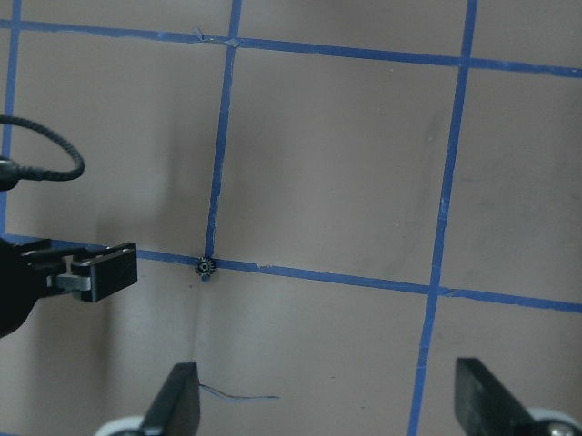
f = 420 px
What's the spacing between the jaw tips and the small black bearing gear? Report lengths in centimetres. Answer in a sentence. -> Distance is 31.9 cm.
